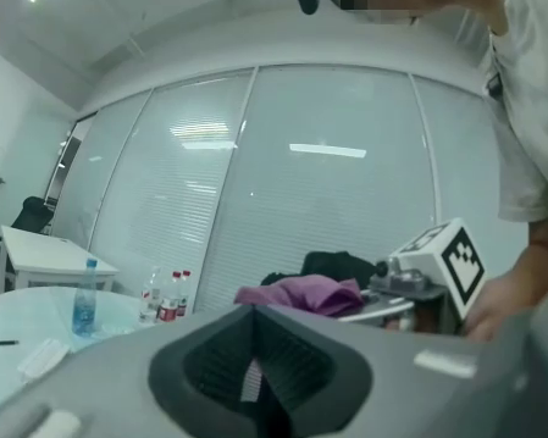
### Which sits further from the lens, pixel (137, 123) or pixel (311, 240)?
Looking at pixel (311, 240) and pixel (137, 123), the one further back is pixel (137, 123).

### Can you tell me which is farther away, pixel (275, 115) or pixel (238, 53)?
In this photo, of pixel (275, 115) and pixel (238, 53), the more distant one is pixel (238, 53).

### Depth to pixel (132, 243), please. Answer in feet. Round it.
In this image, the depth of pixel (132, 243) is roughly 3 ft.

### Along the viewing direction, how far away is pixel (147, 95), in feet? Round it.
From where the picture was taken, pixel (147, 95) is about 5 ft away.

